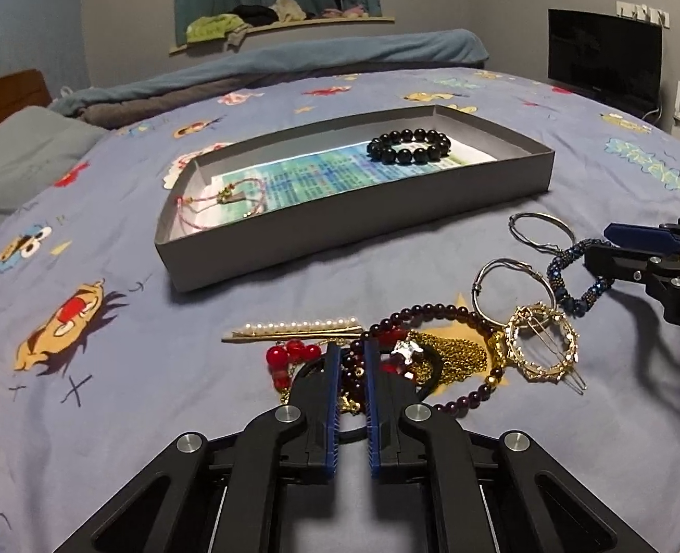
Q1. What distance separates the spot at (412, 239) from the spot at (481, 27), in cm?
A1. 259.7

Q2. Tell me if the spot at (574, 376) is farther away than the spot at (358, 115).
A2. No

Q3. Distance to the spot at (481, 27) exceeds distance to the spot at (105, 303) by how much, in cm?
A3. 153.3

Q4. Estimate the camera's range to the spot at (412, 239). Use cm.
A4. 18.9

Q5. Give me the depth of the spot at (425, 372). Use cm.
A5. 12.3

